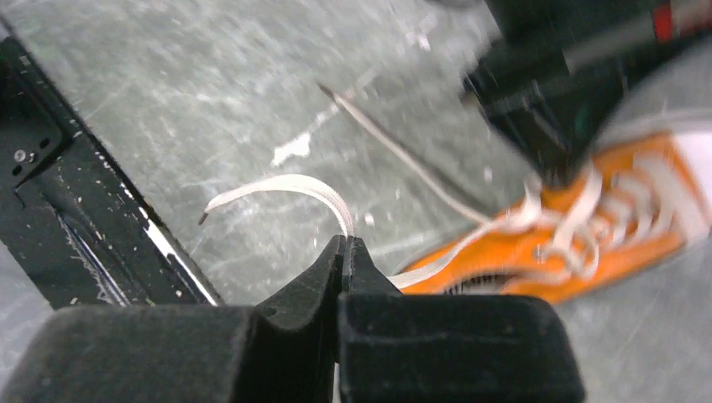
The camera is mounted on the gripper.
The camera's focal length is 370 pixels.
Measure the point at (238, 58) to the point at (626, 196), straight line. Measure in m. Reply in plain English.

Somewhere around 0.295 metres.

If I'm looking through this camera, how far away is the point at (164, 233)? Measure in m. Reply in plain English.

Roughly 0.304 metres.

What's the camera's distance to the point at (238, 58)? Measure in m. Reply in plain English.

That's 0.298 metres.

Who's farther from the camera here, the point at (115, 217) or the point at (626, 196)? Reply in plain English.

The point at (115, 217), it's more distant.

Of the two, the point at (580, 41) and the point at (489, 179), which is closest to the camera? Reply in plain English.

The point at (580, 41) is closer.

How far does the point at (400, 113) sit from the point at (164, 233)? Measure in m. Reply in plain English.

That's roughly 0.219 metres.

